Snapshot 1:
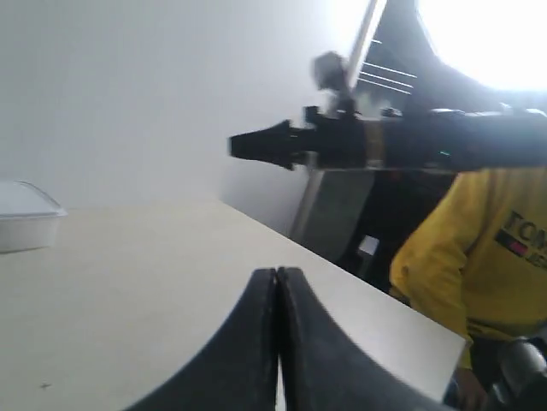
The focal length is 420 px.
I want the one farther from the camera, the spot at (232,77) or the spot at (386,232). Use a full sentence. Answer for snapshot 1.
Comparing the spot at (386,232) and the spot at (232,77), the more distant object is the spot at (386,232).
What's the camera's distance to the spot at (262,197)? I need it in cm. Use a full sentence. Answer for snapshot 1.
The camera sees the spot at (262,197) at a depth of 141 cm.
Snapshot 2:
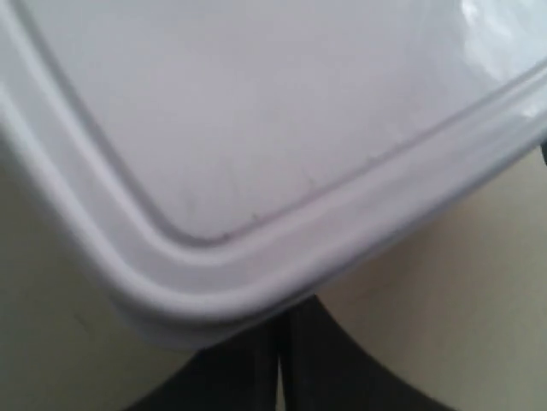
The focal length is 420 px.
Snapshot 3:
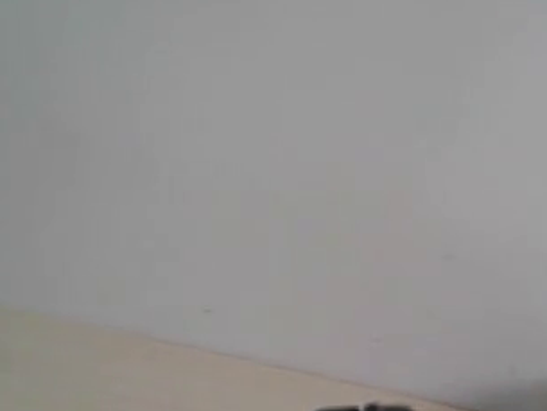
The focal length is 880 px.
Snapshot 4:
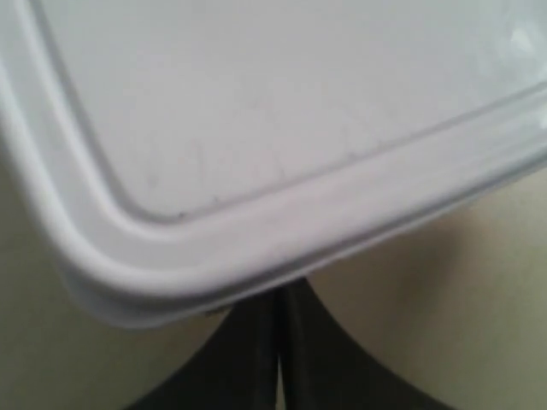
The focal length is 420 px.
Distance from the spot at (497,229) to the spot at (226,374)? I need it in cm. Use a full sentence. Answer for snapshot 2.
The 3D distance between the spot at (226,374) and the spot at (497,229) comes to 14 cm.
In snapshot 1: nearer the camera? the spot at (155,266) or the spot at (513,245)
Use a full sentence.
Weighing the spot at (155,266) against the spot at (513,245) for camera distance, the nearer is the spot at (155,266).
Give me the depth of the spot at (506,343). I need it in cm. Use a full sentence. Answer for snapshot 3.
The camera is separated from the spot at (506,343) by 70 cm.
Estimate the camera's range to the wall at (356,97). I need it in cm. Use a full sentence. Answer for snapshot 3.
The z-distance from the camera to the wall at (356,97) is 64 cm.
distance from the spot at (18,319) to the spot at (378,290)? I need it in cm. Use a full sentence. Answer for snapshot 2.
In the real scene, the spot at (18,319) and the spot at (378,290) are separated by 11 cm, point to point.
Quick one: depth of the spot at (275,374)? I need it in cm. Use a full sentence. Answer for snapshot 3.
Along the camera's viewing axis, the spot at (275,374) is 70 cm out.
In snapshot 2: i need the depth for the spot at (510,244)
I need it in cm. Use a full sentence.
Along the camera's viewing axis, the spot at (510,244) is 17 cm out.
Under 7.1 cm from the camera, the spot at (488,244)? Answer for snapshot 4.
no
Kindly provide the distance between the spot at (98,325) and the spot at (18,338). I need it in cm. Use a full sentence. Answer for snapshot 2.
The Euclidean distance from the spot at (98,325) to the spot at (18,338) measures 2 cm.
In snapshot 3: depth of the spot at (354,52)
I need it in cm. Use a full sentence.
From the lens, the spot at (354,52) is about 63 cm away.
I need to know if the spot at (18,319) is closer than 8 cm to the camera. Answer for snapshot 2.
no
